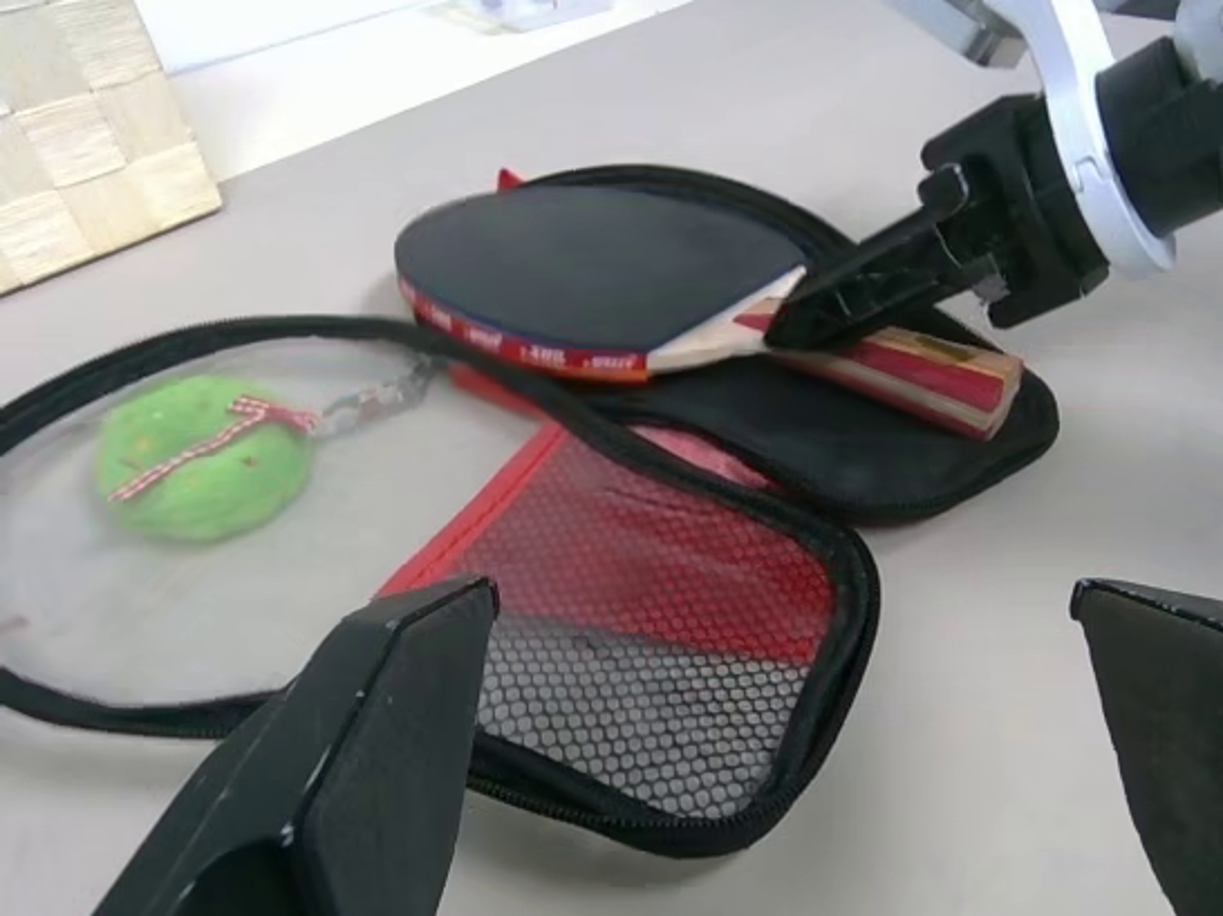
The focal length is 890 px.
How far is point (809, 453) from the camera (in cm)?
25.4
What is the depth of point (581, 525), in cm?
23.8
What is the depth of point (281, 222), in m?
0.379
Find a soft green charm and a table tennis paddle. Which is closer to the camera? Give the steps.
Soft green charm: pixel (202, 455), depth ≈ 25.6 cm
Table tennis paddle: pixel (599, 283), depth ≈ 31.9 cm
Compare the depths: 25.6 < 31.9
Closer: soft green charm
